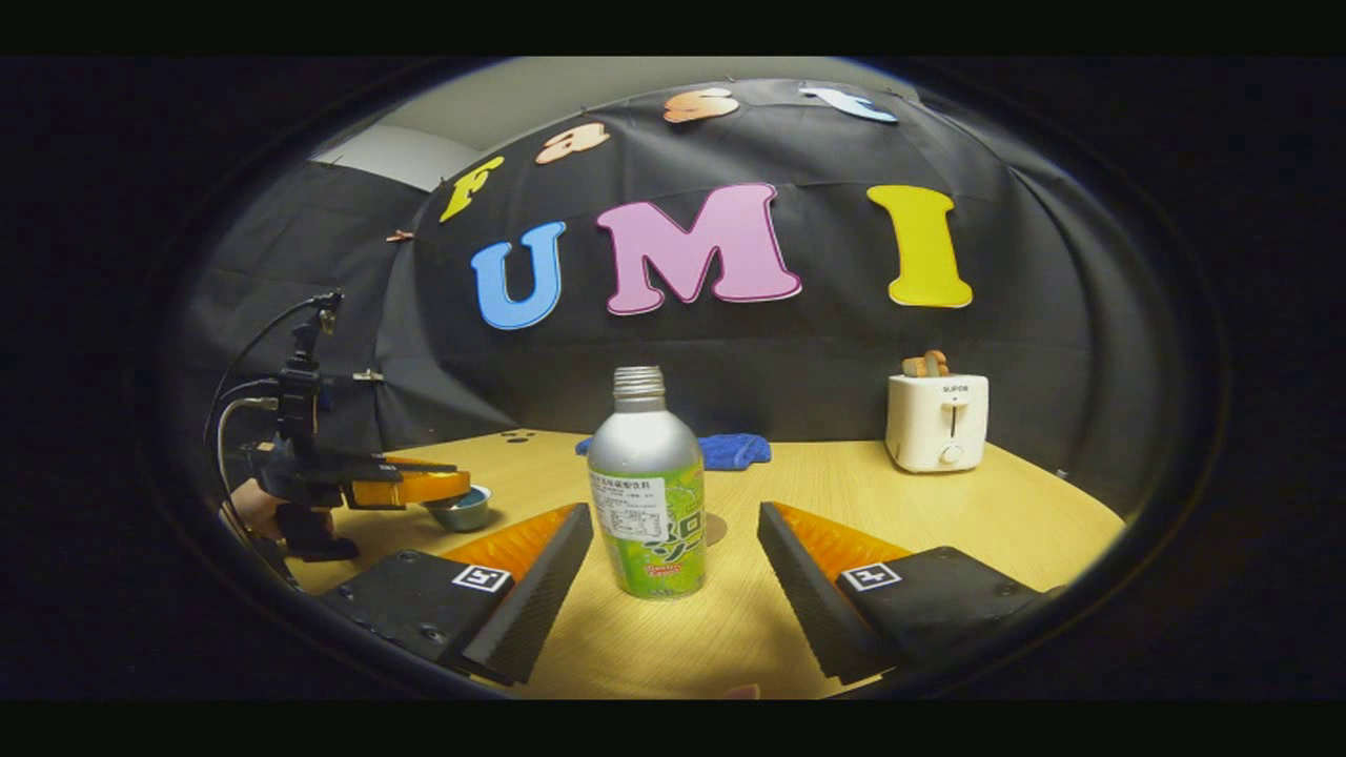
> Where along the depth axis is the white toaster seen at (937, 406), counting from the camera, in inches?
11.2 in
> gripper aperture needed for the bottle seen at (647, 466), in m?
0.060 m
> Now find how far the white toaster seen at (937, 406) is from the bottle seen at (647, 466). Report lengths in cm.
36.7 cm
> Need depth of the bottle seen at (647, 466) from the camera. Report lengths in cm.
15.3 cm
